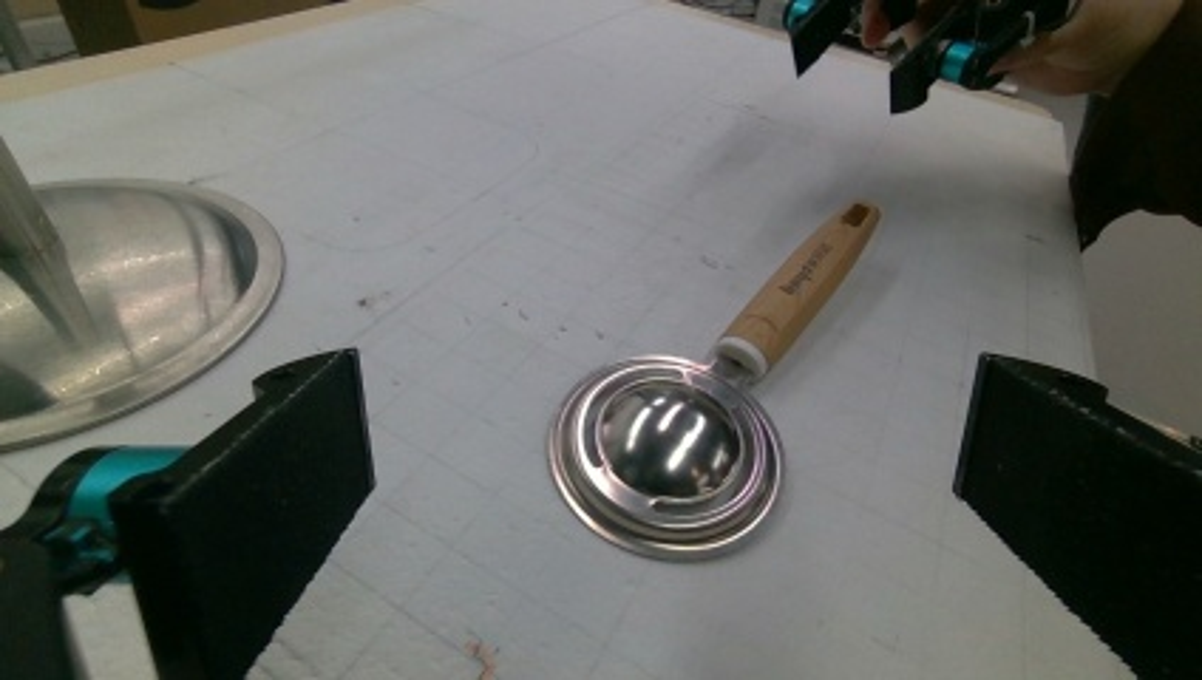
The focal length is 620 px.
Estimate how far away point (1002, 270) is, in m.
0.309
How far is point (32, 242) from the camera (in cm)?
19.9
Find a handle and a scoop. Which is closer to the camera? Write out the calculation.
Handle: at (761, 332), depth ≈ 21.9 cm
Scoop: at (664, 449), depth ≈ 19.2 cm
Depths: 19.2 < 21.9
Closer to the camera: scoop
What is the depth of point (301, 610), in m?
0.147
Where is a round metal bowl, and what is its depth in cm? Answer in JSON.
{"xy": [143, 296], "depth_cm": 21.3}
